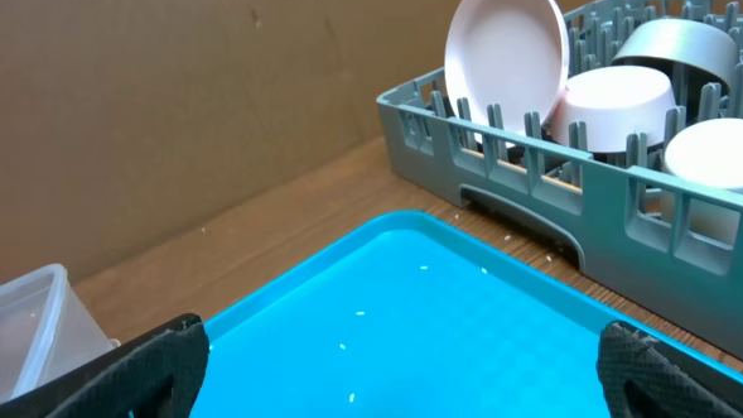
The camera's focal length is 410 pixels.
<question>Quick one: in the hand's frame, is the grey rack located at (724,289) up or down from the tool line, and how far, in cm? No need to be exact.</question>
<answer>down 8</answer>
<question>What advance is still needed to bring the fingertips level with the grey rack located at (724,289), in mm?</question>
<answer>116</answer>
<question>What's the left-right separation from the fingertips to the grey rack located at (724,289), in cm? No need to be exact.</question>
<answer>right 19</answer>
